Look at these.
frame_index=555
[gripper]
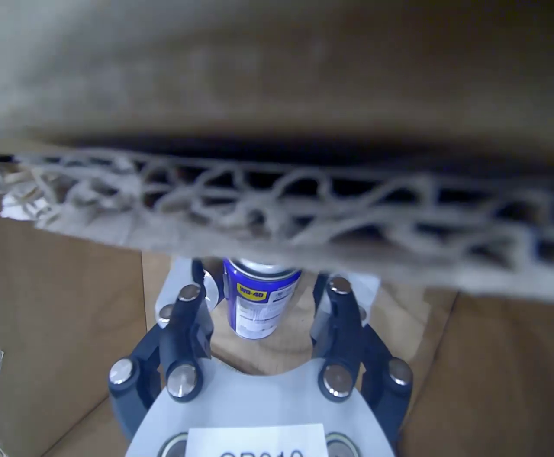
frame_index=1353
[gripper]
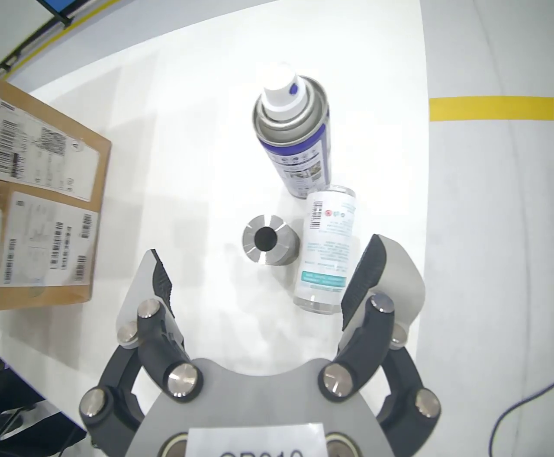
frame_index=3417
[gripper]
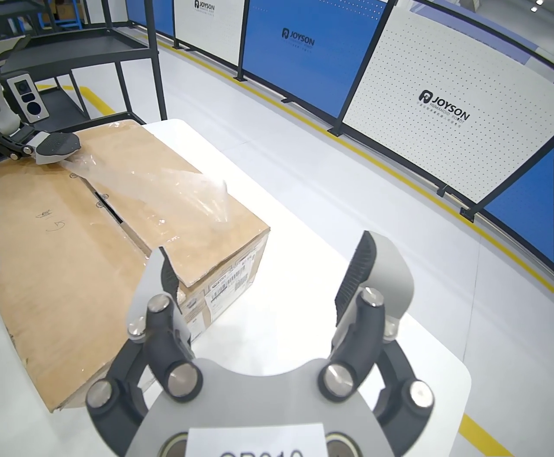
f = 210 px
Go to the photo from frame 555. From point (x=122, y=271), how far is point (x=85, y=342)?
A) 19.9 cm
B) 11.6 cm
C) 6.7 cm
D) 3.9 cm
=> C
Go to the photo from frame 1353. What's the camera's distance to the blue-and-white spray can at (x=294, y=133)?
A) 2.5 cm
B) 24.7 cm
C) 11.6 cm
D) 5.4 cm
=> C
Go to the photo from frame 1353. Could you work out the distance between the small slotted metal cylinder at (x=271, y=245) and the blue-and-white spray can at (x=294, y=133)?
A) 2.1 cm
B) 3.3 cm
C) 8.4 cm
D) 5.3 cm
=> C
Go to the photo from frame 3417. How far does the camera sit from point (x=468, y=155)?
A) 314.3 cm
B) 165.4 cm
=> B
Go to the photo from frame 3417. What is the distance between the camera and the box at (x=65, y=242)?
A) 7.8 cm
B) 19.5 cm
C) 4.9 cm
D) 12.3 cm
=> B
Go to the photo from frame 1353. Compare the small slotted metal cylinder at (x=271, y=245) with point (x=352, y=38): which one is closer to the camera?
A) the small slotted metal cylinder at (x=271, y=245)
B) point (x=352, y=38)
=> A
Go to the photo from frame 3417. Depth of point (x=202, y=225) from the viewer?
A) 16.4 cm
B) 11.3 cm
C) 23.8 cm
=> C
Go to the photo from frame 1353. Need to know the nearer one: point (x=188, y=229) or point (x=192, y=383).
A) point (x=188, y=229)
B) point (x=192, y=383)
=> B
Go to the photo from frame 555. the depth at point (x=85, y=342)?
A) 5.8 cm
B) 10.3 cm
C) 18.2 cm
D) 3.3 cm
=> C
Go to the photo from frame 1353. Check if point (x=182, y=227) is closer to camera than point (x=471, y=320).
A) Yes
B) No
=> A
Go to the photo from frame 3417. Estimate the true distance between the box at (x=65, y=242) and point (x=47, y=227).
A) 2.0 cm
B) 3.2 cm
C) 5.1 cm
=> B
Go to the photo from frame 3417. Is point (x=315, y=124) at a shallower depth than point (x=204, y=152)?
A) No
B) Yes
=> A
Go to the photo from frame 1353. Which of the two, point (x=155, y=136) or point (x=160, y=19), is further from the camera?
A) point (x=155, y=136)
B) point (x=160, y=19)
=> B
